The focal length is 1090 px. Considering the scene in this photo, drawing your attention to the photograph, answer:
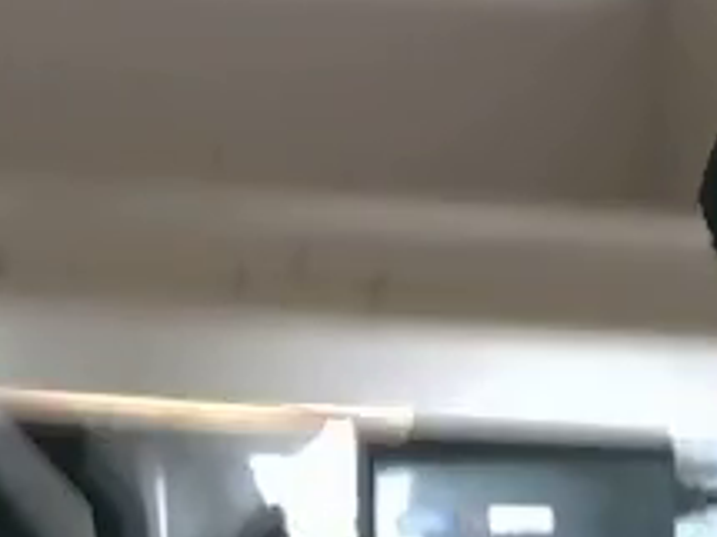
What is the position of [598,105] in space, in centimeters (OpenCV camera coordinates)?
(8.1, -5.7, 38.3)

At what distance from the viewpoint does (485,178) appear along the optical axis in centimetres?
37.9

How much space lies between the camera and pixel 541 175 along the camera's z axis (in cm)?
38.3

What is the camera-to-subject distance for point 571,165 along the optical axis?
1.262 ft

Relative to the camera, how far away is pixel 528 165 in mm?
382

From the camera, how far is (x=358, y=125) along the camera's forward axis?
0.37 metres

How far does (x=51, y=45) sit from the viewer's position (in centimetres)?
35.7

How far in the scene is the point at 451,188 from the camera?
14.87 inches

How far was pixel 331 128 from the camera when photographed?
1.222ft

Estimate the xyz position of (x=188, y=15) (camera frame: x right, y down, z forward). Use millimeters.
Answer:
(-58, -86, 362)

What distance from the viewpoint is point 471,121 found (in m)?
0.38
